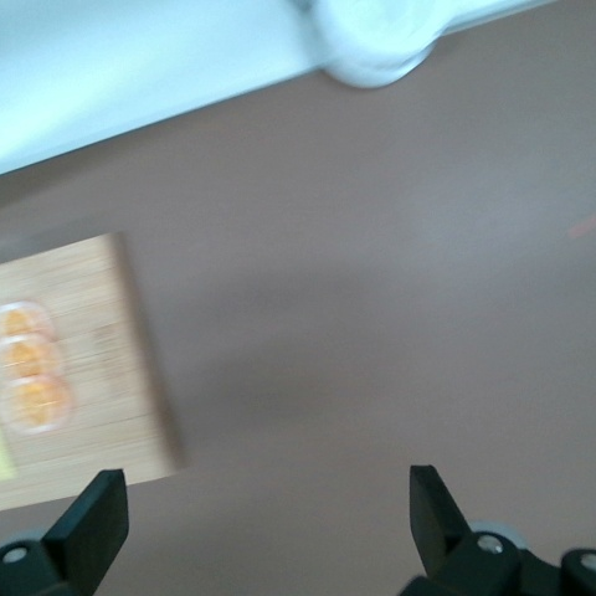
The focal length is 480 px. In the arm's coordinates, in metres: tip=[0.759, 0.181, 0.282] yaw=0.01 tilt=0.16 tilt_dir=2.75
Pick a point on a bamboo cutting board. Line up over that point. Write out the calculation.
Bamboo cutting board: at (99, 388)
Going straight down, the gripper lands at: (333, 348)
Error right in the image ≈ -0.222 m
Error up in the image ≈ -0.038 m
Image right, in the arm's axes = (cos(yaw), sin(yaw)) = (cos(0.01), sin(0.01)) = (1.000, 0.010)
Image up, in the arm's axes = (-sin(yaw), cos(yaw)) = (-0.010, 1.000)
Move = error right * image right + error up * image up = -0.222 * (1.000, 0.010) + (-0.038) * (-0.010, 1.000) = (-0.222, -0.040) m
Target = tip + move = (0.759, 0.181) + (-0.222, -0.040) = (0.537, 0.141) m
Length of the move = sqrt((-0.222)^2 + (-0.040)^2) = 0.226 m
Already lined up (within 0.02 m)? 0.226 >= 0.02, so no
